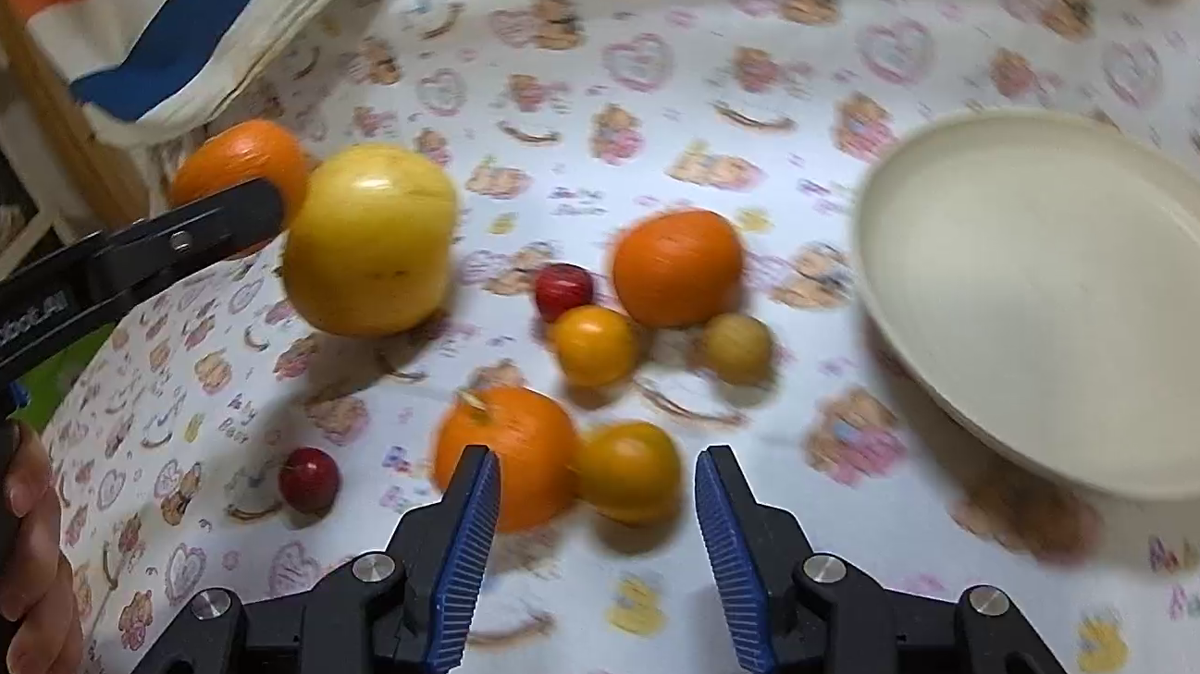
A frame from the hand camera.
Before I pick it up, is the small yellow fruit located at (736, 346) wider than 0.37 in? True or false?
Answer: true
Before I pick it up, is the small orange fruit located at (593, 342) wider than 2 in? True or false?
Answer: false
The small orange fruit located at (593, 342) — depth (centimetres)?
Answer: 18.6 cm
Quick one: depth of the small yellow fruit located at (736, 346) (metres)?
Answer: 0.171 m
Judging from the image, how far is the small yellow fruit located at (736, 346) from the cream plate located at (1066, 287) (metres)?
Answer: 0.131 m
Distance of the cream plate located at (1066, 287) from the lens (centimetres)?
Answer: 15.5 cm
